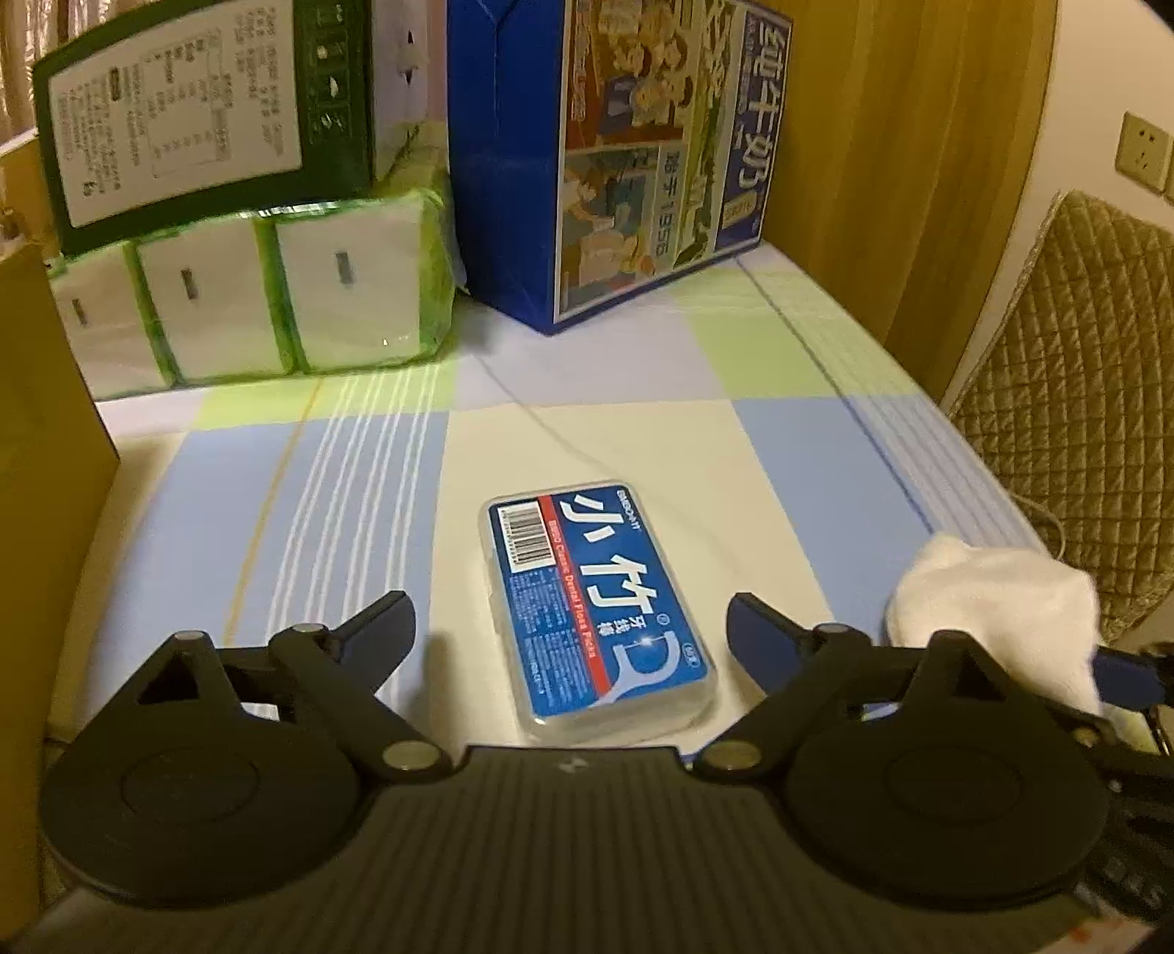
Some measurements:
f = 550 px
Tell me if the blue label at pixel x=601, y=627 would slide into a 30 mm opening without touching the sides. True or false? False
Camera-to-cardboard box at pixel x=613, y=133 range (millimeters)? 261 mm
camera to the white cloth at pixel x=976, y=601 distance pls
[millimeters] 138 mm
